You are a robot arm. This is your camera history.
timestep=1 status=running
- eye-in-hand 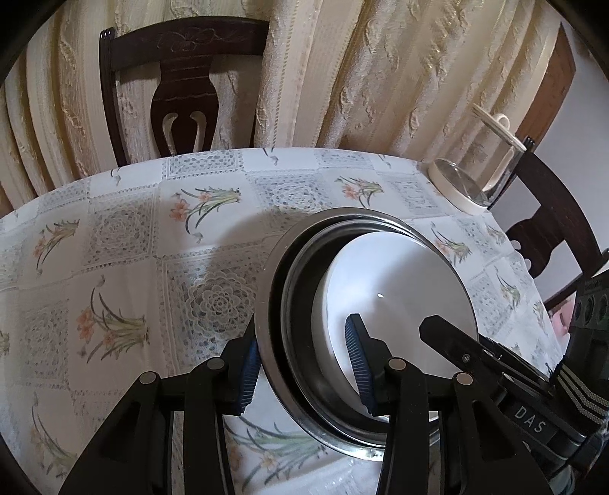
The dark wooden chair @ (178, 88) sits 33.8cm from the camera.
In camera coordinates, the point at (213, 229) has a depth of 20.7cm.
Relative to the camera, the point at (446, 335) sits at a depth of 11.5cm.
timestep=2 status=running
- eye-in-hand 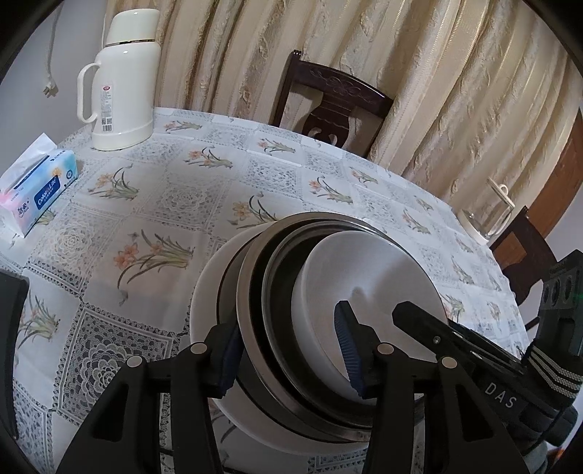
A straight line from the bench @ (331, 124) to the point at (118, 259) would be 74.0cm long.
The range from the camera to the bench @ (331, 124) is 68.3cm.
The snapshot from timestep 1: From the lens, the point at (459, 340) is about 10.7cm away.
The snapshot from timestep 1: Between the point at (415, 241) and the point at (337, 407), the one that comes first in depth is the point at (337, 407).
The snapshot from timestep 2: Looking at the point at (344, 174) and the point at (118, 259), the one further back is the point at (344, 174).
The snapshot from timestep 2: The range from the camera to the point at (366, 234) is 14.9cm.
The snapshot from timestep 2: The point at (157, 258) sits 18.0cm from the camera.
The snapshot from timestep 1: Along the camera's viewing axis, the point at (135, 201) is 20.0cm out.
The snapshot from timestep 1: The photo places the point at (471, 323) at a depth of 13.1cm.
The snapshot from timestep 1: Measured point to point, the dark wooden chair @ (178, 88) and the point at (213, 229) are 39.5cm apart.
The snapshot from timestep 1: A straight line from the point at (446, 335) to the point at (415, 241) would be 6.6cm long.
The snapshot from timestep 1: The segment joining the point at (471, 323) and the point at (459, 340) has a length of 3.8cm.
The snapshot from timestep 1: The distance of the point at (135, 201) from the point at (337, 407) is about 26.1cm.
